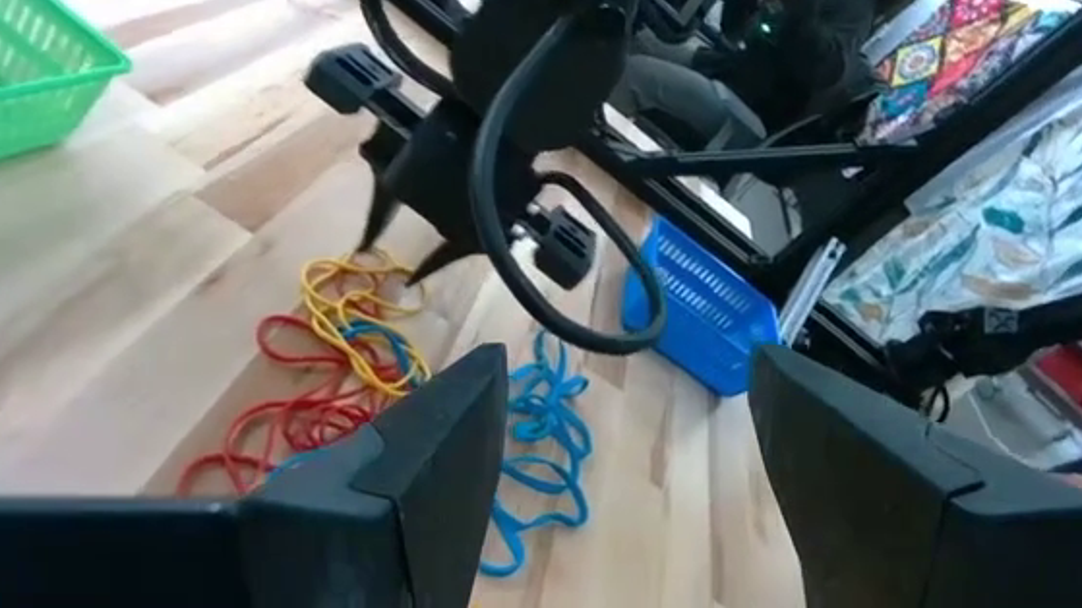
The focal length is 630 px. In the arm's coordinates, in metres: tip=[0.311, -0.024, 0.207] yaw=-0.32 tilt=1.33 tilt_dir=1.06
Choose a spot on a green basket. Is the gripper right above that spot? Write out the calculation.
Green basket: pixel (39, 62)
Going straight down, the gripper lands: below the image
Error right in the image ≈ -0.207 m
Error up in the image ≈ 0.227 m
Image right, in the arm's axes = (cos(yaw), sin(yaw)) = (cos(-0.32), sin(-0.32)) = (0.949, -0.315)
Image up, in the arm's axes = (-sin(yaw), cos(yaw)) = (0.315, 0.949)
Move = error right × image right + error up × image up = -0.207 × (0.949, -0.315) + 0.227 × (0.315, 0.949) = (-0.125, 0.281) m
Target = tip + move = (0.311, -0.024) + (-0.125, 0.281) = (0.186, 0.257) m
Distance to move = √((-0.125)² + 0.281²) = 0.308 m
Lined up (within 0.02 m)? 0.308 ≥ 0.02, so no
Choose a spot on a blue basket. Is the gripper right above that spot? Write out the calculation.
Blue basket: pixel (719, 357)
Going straight down, the gripper lands: below the image
Error right in the image ≈ 0.267 m
Error up in the image ≈ 0.297 m
Image right, in the arm's axes = (cos(yaw), sin(yaw)) = (cos(-0.32), sin(-0.32)) = (0.949, -0.315)
Image up, in the arm's axes = (-sin(yaw), cos(yaw)) = (0.315, 0.949)
Move = error right × image right + error up × image up = 0.267 × (0.949, -0.315) + 0.297 × (0.315, 0.949) = (0.347, 0.198) m
Target = tip + move = (0.311, -0.024) + (0.347, 0.198) = (0.658, 0.174) m
Distance to move = √(0.347² + 0.198²) = 0.400 m
Lined up (within 0.02 m)? 0.400 ≥ 0.02, so no
